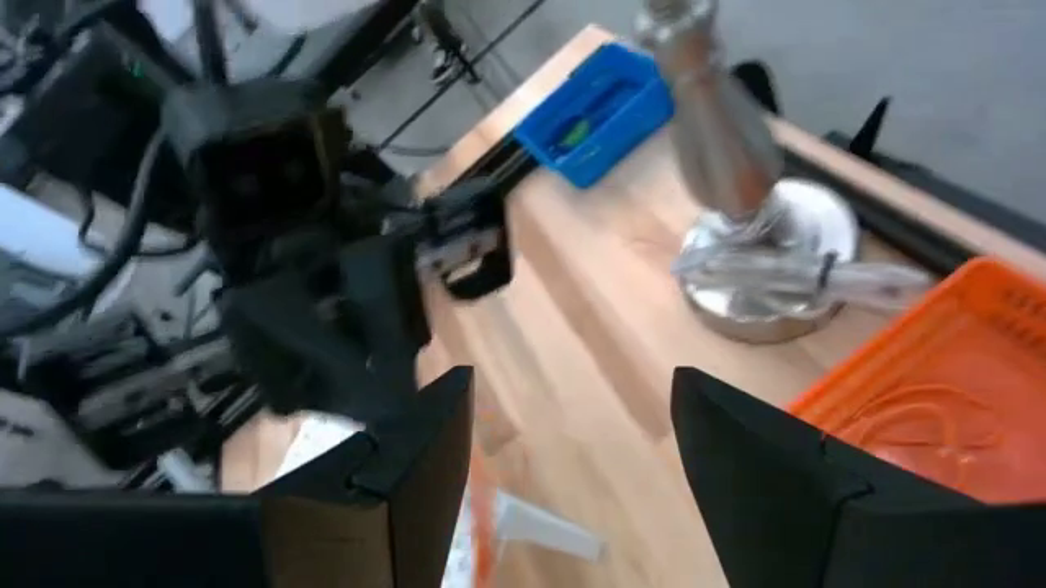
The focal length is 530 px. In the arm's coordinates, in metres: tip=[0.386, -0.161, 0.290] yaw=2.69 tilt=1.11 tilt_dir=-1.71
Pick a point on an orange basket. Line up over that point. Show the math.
Orange basket: pixel (932, 399)
Going straight down, the gripper lands: below the picture
Gap right in the picture ~ 0.103 m
Gap up in the picture ~ 0.095 m
Picture right, in the arm's axes = (cos(yaw), sin(yaw)) = (cos(2.69), sin(2.69)) = (-0.900, 0.436)
Picture up, in the arm's axes = (-sin(yaw), cos(yaw)) = (-0.436, -0.900)
Move = gap right * picture right + gap up * picture up = 0.103 * (-0.900, 0.436) + 0.095 * (-0.436, -0.900) = (-0.134, -0.041) m
New position = tip + move = (0.386, -0.161) + (-0.134, -0.041) = (0.252, -0.202) m
Length of the move = sqrt((-0.134)**2 + (-0.041)**2) = 0.140 m
Lined up to begin with (within 0.02 m)? 0.140 >= 0.02, so no
